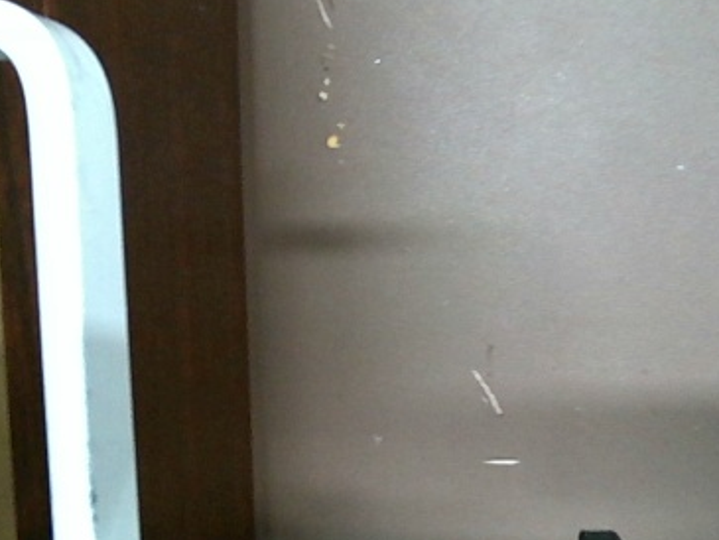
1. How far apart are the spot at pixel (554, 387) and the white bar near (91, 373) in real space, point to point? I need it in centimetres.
17
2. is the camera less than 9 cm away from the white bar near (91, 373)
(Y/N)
N
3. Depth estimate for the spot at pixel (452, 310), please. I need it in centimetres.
26
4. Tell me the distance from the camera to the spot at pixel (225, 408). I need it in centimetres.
25
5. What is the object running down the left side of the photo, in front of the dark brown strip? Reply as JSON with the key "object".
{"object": "white bar with a curved top"}
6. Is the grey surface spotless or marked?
Marked with scratches and specks
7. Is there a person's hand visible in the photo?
No, no hand is visible
